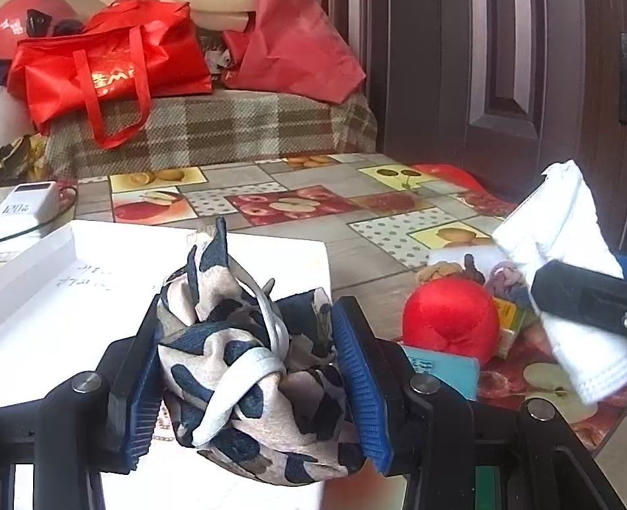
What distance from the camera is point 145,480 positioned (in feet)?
0.54

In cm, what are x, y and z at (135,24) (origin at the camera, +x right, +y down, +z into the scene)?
(-33.8, -44.8, 64.9)

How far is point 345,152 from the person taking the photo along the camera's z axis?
0.91 m

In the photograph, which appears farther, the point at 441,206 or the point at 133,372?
the point at 441,206

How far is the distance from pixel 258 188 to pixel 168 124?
0.946 feet

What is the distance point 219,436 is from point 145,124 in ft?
2.53

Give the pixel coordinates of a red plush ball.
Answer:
(451, 320)

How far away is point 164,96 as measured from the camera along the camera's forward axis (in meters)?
0.73

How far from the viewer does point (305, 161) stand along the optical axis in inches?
30.17

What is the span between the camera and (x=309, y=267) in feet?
1.07

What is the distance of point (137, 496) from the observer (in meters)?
0.16

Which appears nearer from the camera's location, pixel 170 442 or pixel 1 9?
pixel 170 442

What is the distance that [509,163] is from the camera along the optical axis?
2.802 feet

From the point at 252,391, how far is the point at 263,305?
0.81 inches

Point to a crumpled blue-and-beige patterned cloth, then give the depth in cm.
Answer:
(252, 372), 8.1 cm

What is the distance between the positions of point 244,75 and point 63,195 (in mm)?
508

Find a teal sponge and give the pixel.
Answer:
[440,367]

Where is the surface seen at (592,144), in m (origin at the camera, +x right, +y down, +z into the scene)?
(0.465, -0.160, 0.535)

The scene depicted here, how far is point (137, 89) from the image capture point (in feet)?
2.14

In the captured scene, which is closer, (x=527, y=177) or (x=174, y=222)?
(x=174, y=222)
